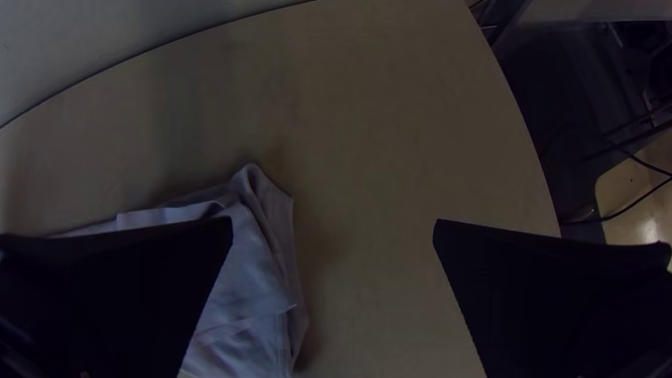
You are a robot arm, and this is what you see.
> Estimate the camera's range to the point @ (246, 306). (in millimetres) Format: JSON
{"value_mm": 275}
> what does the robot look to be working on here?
Probably handling or folding a piece of fabric, though the gripper isn't clearly holding it yet.
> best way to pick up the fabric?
Pinch a raised fold and lift gently.
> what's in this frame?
A dim wrist-camera view of two dark gripper fingers above a tan tabletop with a rumpled pale grey cloth on the left and some cables off the table's right side.
